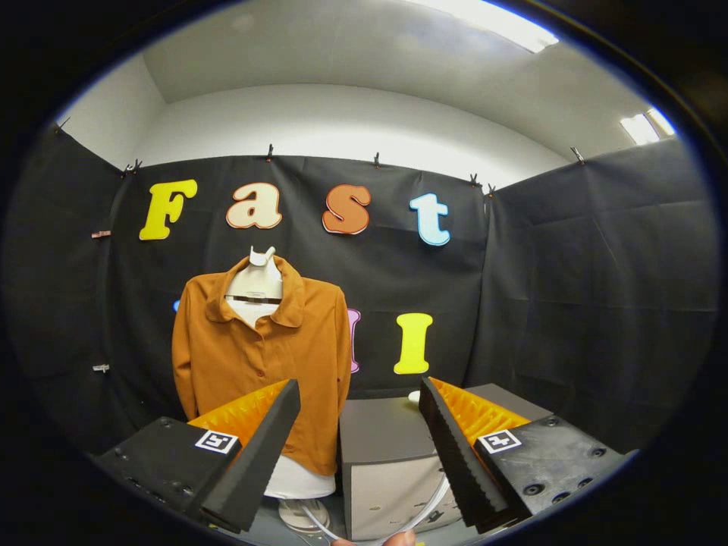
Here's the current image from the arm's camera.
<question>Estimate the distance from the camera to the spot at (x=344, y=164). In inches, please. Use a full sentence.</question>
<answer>The depth of the spot at (x=344, y=164) is 41.1 inches.</answer>
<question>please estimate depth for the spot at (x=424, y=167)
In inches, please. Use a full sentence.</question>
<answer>The z-distance from the camera to the spot at (x=424, y=167) is 46.2 inches.</answer>
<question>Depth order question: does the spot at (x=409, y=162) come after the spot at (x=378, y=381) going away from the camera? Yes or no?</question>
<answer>Yes.</answer>
